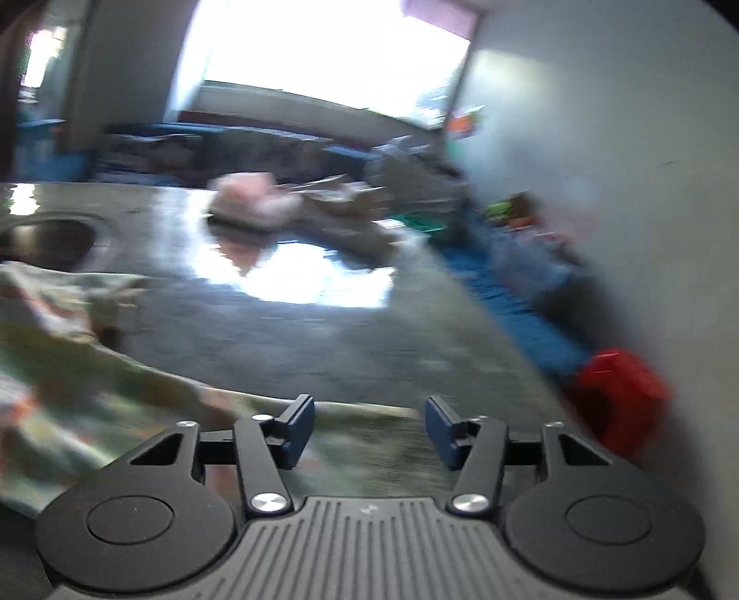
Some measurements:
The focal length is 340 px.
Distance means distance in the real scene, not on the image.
Operator: How far is the point at (211, 306) to the point at (208, 270)?
Robot: 69mm
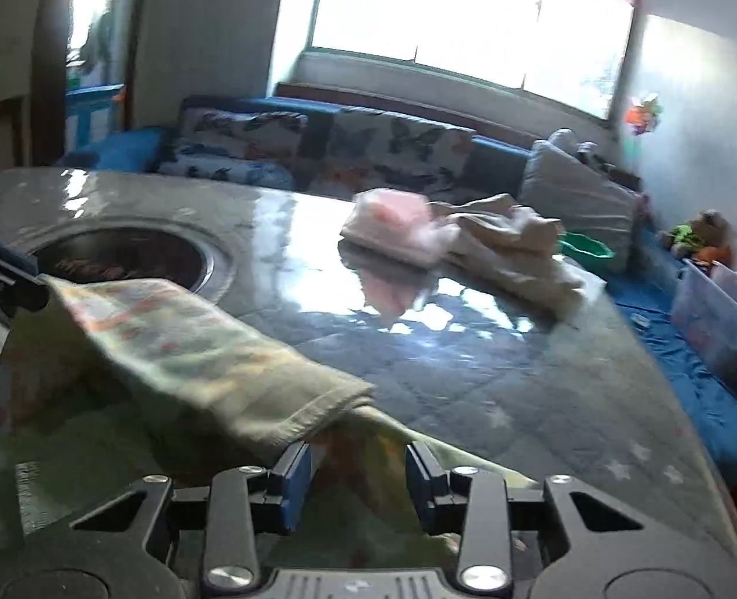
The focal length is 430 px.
Operator: How far is the point at (80, 34) to the point at (366, 232)?
Robot: 4196mm
